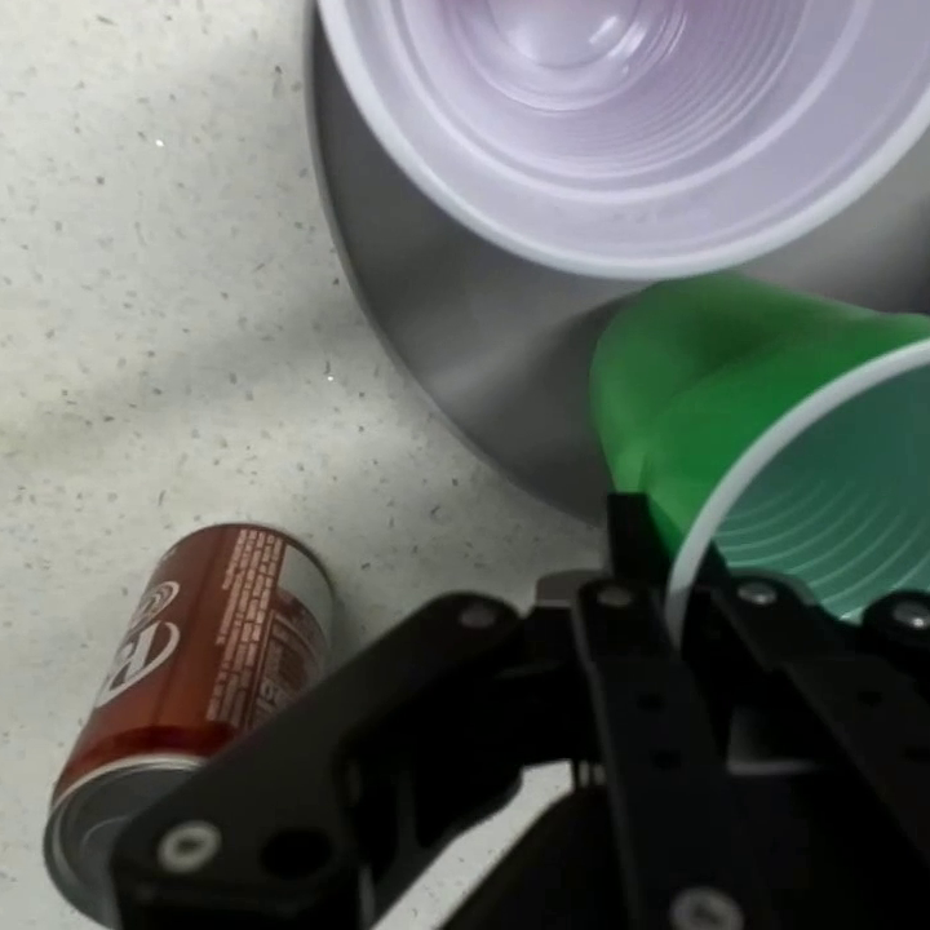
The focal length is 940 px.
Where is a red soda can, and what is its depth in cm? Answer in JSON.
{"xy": [224, 647], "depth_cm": 22.9}
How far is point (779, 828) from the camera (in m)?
0.088
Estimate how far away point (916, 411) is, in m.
0.199
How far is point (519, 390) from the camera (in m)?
0.271
